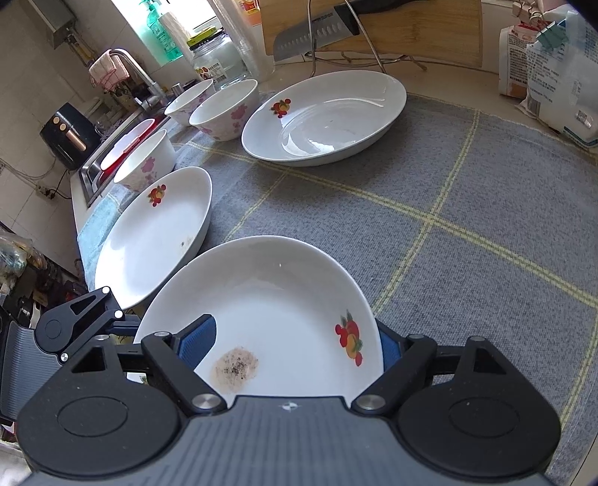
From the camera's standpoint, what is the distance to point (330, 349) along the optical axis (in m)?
0.14

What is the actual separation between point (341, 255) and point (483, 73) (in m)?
0.34

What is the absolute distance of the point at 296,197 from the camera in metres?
0.24

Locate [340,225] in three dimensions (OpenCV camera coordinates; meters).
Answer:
(0.037, -0.024, 0.208)

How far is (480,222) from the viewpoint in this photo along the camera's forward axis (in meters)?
0.16

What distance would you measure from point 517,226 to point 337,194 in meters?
0.15

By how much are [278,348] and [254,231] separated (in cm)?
11.4

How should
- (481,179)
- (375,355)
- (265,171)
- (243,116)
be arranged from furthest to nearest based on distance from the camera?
(243,116), (265,171), (481,179), (375,355)

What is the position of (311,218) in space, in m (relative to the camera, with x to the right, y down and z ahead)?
(0.016, -0.031, 0.223)

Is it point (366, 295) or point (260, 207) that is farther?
point (260, 207)

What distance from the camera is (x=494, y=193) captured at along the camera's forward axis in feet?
0.54

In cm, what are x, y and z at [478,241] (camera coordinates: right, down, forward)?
(12.3, -1.0, 15.3)

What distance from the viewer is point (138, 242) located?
31.0cm

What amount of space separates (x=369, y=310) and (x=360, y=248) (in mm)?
79

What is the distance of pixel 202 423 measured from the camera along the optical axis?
0.05 m

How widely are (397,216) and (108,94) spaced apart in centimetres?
167.4

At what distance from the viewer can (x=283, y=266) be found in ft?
0.54

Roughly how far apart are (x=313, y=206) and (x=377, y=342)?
143 millimetres

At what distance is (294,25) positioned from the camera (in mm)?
301

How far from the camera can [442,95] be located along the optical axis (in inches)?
9.64

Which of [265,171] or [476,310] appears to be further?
[265,171]

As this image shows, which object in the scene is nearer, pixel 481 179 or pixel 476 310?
pixel 476 310

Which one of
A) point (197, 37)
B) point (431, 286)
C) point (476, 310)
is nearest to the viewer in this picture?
point (476, 310)
